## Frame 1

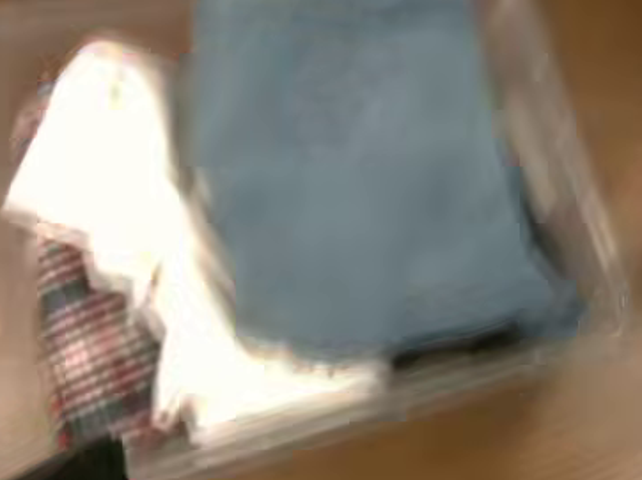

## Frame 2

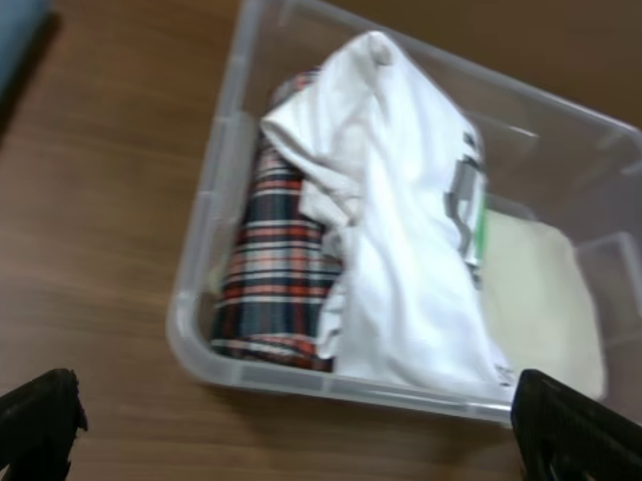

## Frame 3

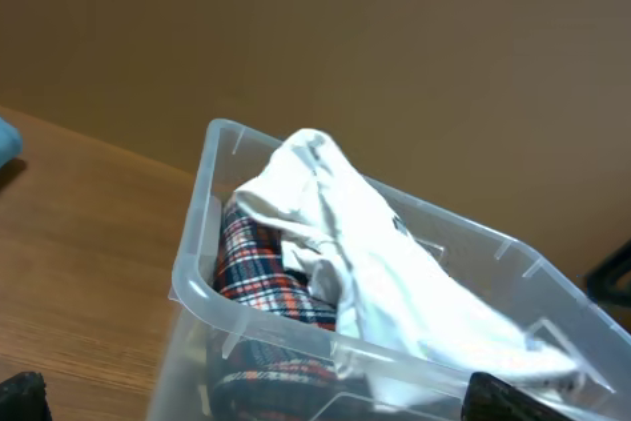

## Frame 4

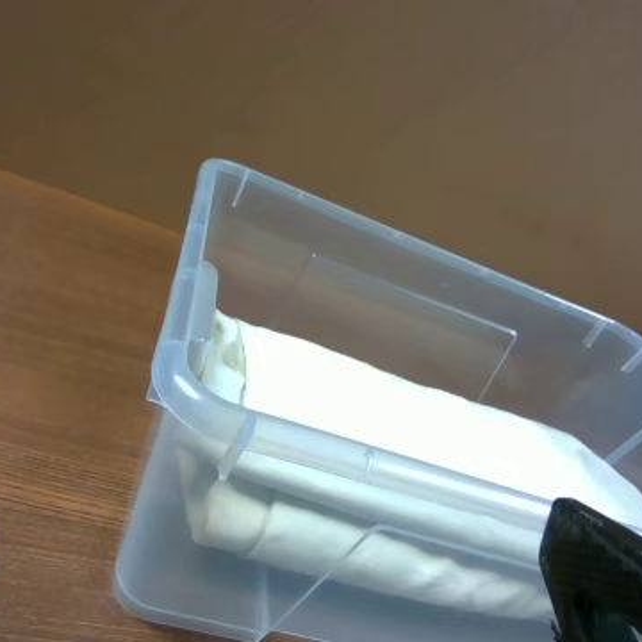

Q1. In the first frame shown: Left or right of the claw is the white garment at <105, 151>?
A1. left

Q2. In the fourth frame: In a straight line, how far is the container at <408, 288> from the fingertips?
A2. 0.378 m

